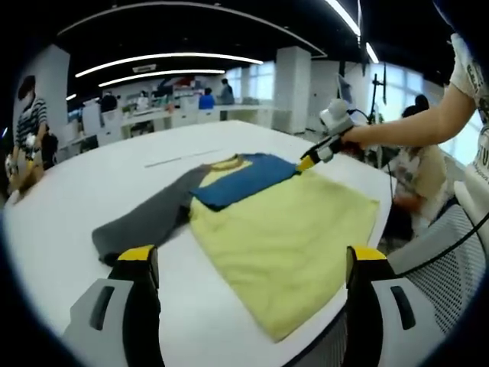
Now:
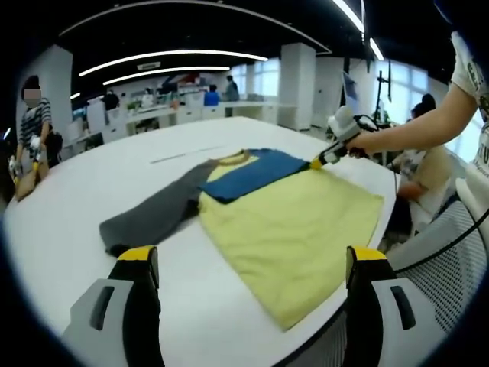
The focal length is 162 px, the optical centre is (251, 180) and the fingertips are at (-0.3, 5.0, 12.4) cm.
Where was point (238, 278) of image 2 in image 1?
[228, 288]
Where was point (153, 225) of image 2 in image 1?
[146, 232]
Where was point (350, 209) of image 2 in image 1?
[345, 214]
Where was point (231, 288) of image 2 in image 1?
[222, 298]
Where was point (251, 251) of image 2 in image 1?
[244, 260]
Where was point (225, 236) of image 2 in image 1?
[216, 245]
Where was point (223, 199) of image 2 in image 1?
[214, 206]
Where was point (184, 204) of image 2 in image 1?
[176, 210]
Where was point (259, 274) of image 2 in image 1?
[251, 283]
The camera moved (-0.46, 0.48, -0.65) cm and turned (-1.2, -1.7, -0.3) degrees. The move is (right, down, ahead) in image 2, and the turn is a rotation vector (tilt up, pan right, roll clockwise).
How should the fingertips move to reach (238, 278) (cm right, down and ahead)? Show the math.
In image 1: (228, 288)
Lens distortion: too large to triangulate
Depth ≈ 17.7 cm
Right of the camera ≈ -1.7 cm
Down from the camera ≈ 12.4 cm
From the fingertips = (right, down, depth) - fingertips = (-1.7, 12.4, 17.7) - (-0.3, 5.0, 12.4) = (-1.4, 7.4, 5.3) cm
Would the fingertips close on that exact spot? no
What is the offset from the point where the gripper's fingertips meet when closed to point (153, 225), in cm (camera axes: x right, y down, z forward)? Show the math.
In image 1: (146, 232)
Lens distortion: too large to triangulate
Depth ≈ 23.9 cm
Right of the camera ≈ -17.2 cm
Down from the camera ≈ 7.8 cm
From the fingertips = (right, down, depth) - fingertips = (-17.2, 7.8, 23.9) - (-0.3, 5.0, 12.4) = (-16.9, 2.8, 11.5) cm
Would the fingertips close on that exact spot? no
